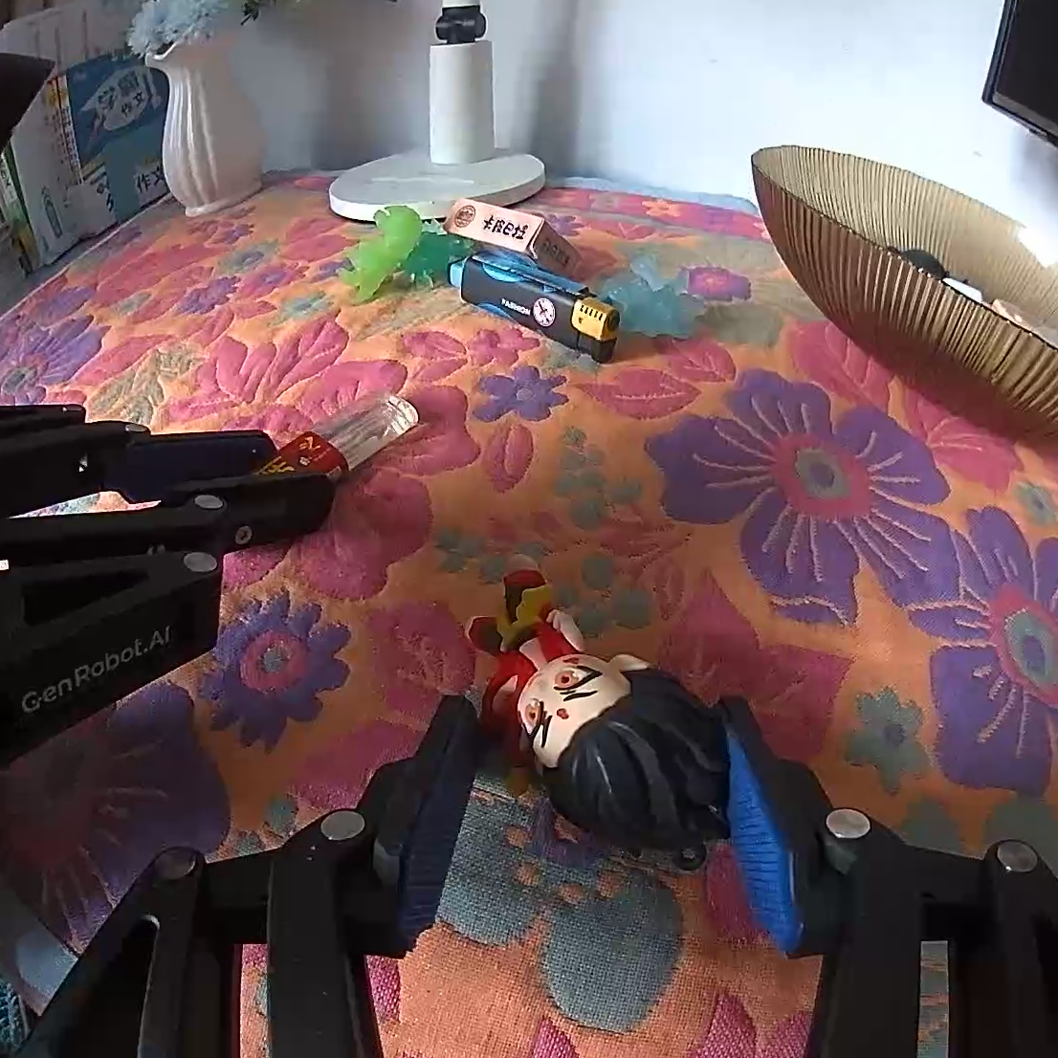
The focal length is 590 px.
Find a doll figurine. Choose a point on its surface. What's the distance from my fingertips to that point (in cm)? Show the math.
Where the fingertips would meet: pixel (591, 721), depth ≈ 12.9 cm
Doll figurine: pixel (625, 751), depth ≈ 9.9 cm
Ahead = object depth − fingertip depth = 9.9 − 12.9 = -3.0 cm
Right of the fingertips ≈ 0.6 cm
Down from the fingertips ≈ -0.3 cm
Straight-line distance = √(ahead² + right² + down²) = √((-3.0)² + 0.6² + (-0.3)²) = 3.1 cm
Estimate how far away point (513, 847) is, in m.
0.110
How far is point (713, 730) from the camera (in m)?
0.104
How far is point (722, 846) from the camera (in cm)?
11.2
